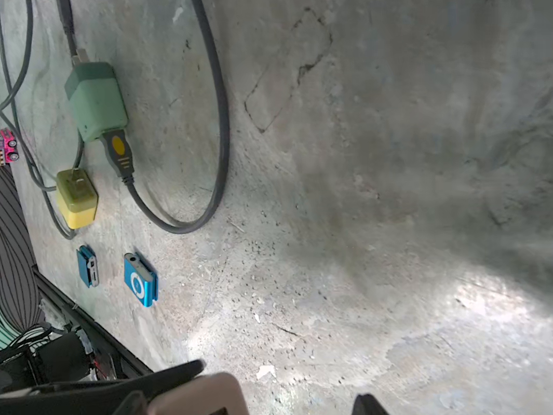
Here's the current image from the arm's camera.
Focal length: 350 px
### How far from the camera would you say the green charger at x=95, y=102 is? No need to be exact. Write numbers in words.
Ten inches

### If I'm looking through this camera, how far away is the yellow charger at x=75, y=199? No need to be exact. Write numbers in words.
Thirteen inches

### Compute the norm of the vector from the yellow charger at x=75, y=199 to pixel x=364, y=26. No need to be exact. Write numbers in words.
Twelve inches

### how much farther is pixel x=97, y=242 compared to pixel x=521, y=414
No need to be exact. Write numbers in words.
Ten inches

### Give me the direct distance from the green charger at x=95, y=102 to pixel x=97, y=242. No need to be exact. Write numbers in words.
Seven inches

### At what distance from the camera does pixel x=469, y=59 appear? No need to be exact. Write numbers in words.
Five inches

